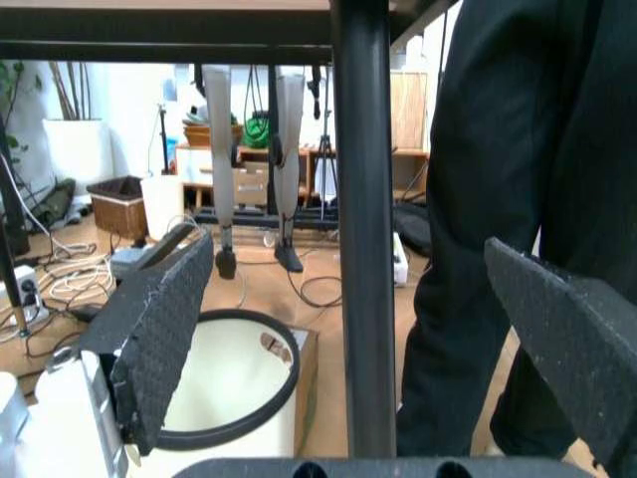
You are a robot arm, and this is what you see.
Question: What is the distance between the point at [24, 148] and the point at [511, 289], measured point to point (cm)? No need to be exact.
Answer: I'd say 317 cm.

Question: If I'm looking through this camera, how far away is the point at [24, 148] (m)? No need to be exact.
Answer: I'd estimate 2.33 m.

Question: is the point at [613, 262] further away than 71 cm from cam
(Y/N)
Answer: N.

